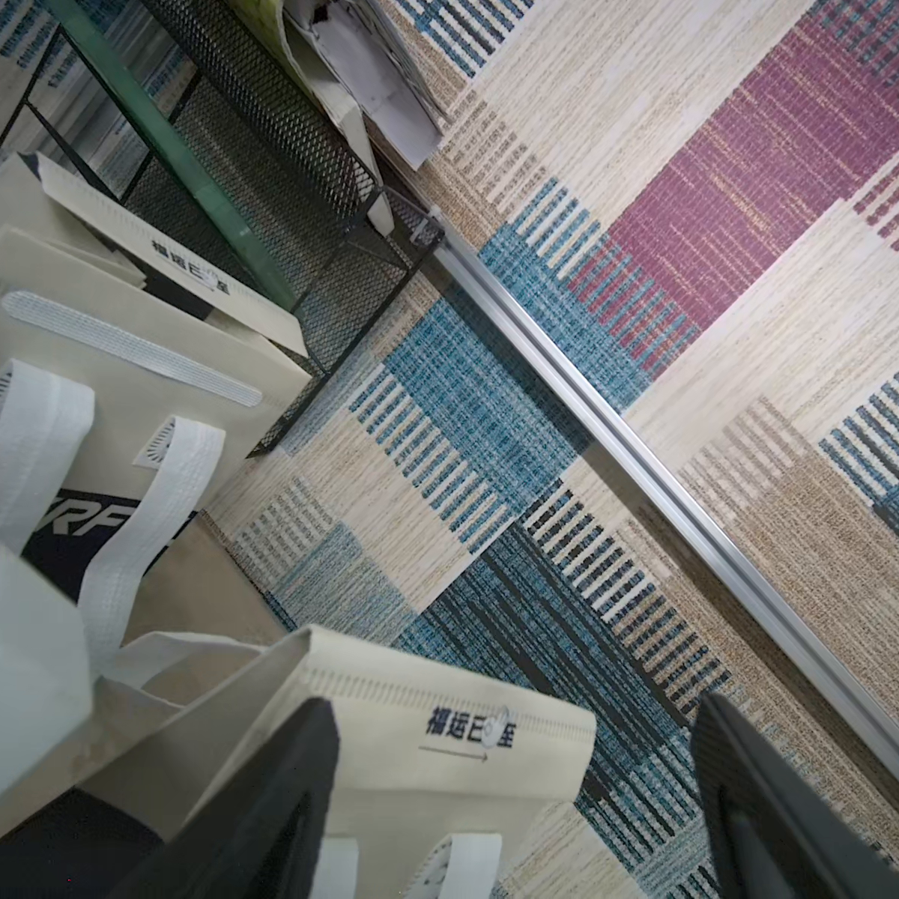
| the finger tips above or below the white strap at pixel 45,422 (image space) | below |
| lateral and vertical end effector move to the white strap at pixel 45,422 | left 16.3 centimetres and up 1.7 centimetres |
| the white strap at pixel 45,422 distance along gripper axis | 9.5 centimetres |
